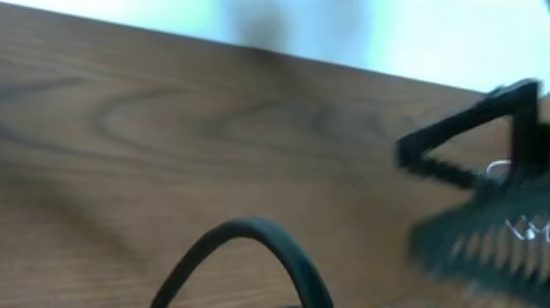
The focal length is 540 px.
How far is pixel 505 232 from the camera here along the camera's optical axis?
0.540ft

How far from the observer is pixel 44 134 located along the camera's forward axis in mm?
437

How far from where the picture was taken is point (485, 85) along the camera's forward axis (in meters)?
0.848

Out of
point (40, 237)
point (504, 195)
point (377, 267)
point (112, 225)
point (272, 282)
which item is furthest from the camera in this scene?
point (377, 267)

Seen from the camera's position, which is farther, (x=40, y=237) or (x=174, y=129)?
(x=174, y=129)

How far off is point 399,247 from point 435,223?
0.441 metres

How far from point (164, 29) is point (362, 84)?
10.43 inches

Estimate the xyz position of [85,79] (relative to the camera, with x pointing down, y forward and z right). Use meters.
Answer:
(-0.063, 0.479, -0.158)

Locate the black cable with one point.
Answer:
(245, 225)

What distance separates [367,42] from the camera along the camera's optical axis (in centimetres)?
66.0

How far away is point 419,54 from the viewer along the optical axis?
2.345 ft

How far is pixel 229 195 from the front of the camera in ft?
1.652

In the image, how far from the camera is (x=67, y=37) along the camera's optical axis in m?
0.488

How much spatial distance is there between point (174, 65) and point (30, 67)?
0.420 ft

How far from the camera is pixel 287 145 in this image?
0.573 meters

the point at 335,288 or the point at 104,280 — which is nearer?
the point at 104,280

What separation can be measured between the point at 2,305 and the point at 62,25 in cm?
24.2

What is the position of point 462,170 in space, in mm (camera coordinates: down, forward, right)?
(9, 269, 96)
